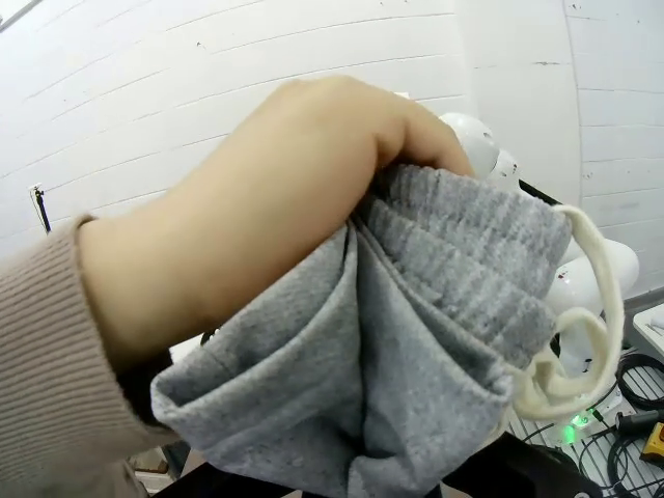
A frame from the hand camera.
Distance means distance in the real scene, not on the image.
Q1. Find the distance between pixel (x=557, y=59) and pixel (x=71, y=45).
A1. Roughly 2.54 meters

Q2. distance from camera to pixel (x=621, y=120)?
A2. Roughly 1.49 meters

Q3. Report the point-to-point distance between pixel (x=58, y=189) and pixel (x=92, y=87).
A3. Roughly 0.63 meters

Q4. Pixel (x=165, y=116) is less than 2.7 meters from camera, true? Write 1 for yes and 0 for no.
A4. 1

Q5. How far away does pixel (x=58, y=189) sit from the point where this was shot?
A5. Roughly 1.76 meters

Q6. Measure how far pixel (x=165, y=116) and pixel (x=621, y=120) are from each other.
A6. Roughly 2.39 meters

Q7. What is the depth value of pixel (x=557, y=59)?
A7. Roughly 1.43 meters

